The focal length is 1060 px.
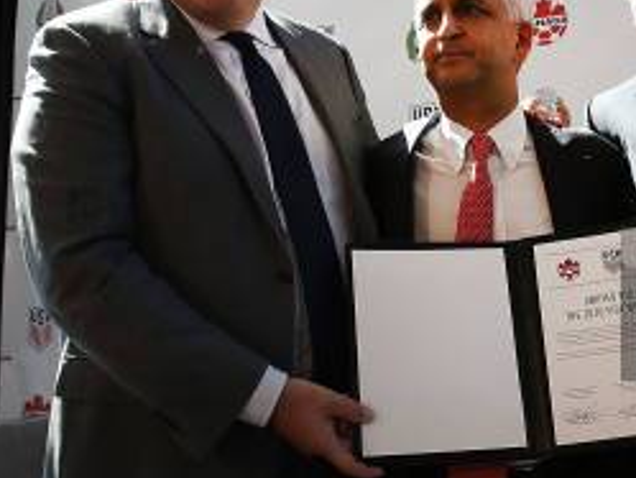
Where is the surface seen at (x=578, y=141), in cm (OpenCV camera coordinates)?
(43, -16, 170)

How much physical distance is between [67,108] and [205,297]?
1.16 ft

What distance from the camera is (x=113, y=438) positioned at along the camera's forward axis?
1.62m

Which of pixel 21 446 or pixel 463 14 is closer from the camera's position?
pixel 463 14

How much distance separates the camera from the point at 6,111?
3.91 metres

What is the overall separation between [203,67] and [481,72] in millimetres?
446

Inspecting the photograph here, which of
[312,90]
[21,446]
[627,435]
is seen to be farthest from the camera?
[21,446]

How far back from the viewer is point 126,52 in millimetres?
1705

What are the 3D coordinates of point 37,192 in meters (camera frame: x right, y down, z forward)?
(-0.41, -0.07, 1.67)

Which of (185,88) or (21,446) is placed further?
(21,446)

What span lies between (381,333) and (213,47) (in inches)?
22.5

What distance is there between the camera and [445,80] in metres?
1.71

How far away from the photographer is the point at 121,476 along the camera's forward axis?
160 centimetres

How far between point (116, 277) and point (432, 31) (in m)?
0.63

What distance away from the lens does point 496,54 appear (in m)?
1.70

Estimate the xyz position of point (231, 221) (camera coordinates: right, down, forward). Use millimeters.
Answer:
(-127, -29, 1627)

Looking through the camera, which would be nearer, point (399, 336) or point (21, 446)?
point (399, 336)

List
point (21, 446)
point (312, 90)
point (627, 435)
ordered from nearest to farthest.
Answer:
point (627, 435)
point (312, 90)
point (21, 446)

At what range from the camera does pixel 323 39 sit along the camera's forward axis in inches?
78.8

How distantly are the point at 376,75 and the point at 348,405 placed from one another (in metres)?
1.53

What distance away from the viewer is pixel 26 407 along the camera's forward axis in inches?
142

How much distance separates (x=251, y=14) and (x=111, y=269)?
1.72ft

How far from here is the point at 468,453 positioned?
1571 mm
